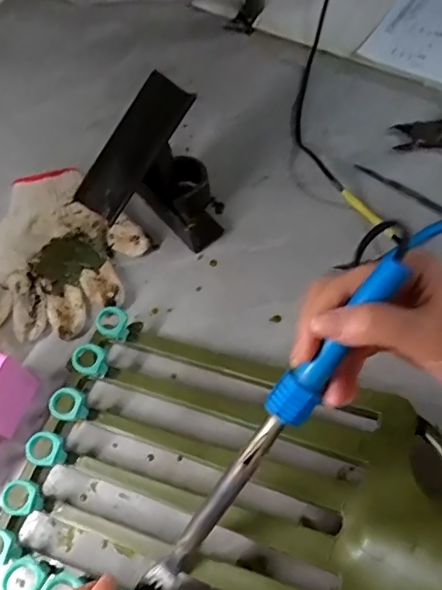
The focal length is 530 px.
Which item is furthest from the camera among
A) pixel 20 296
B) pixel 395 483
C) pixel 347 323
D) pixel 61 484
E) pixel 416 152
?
pixel 416 152

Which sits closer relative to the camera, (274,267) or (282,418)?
(282,418)

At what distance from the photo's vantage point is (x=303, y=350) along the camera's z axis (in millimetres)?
292

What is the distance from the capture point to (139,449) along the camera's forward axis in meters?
0.429

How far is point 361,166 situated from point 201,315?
9.51 inches

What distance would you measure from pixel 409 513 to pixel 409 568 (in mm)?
34

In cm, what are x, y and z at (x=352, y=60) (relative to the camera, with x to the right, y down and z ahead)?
(15.8, -28.2, 65.9)

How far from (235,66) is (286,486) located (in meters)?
0.518

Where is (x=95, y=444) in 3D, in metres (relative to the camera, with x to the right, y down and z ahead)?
(-0.104, 0.124, 0.434)

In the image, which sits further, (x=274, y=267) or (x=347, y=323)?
(x=274, y=267)

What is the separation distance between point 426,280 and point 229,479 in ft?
0.544

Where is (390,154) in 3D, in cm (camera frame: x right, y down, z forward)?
(18.0, -14.8, 57.3)

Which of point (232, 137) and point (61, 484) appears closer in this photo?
point (61, 484)

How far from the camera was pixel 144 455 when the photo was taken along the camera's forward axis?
42.7 cm

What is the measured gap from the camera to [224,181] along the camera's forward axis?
558 millimetres

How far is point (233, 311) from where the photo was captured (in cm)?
48.9

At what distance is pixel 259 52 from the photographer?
0.696 metres

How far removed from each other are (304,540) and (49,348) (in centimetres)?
28.3

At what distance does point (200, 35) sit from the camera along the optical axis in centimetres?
71.1

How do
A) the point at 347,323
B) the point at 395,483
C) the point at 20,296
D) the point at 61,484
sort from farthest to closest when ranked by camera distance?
the point at 20,296 > the point at 61,484 > the point at 395,483 > the point at 347,323

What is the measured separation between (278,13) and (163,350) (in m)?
0.500

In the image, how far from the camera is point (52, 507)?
400 mm

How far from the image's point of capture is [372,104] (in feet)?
2.072
